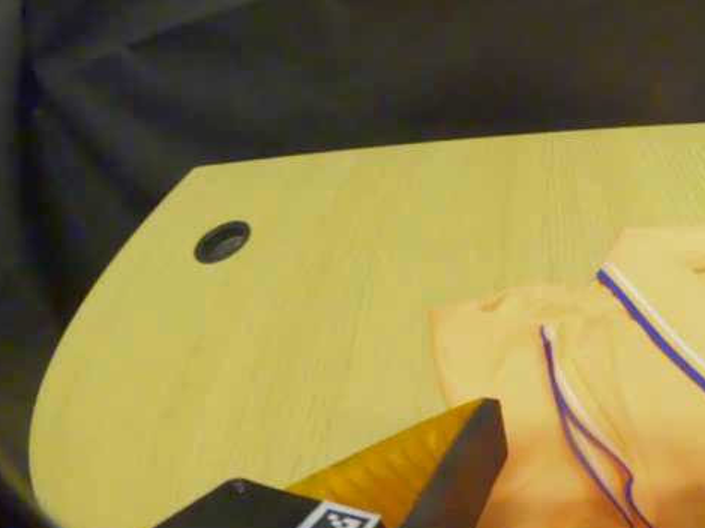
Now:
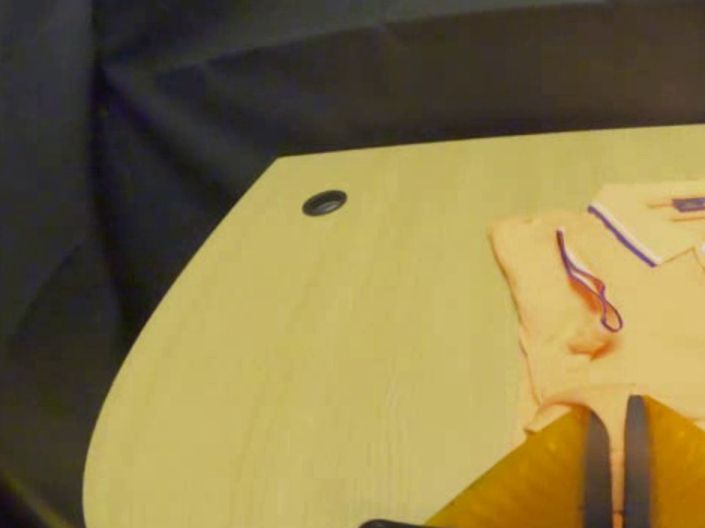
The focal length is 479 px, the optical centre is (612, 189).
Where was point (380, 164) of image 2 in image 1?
[305, 180]
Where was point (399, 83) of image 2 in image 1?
[340, 67]
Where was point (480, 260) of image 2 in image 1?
[413, 362]
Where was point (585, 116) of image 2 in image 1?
[593, 110]
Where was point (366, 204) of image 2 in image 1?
[276, 245]
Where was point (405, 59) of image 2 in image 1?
[346, 34]
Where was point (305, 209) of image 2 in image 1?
[198, 250]
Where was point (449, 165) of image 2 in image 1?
[396, 183]
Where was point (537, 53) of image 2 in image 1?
[525, 20]
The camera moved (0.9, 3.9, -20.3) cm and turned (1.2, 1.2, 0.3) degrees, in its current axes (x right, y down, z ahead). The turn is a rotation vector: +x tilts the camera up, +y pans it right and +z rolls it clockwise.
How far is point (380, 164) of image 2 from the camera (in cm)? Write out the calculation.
In image 1: (305, 180)
Lens distortion: too large to triangulate
Estimated depth ≈ 62.2 cm
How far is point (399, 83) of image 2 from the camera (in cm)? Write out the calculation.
In image 1: (340, 67)
Lens distortion: too large to triangulate
Estimated depth ≈ 64.7 cm
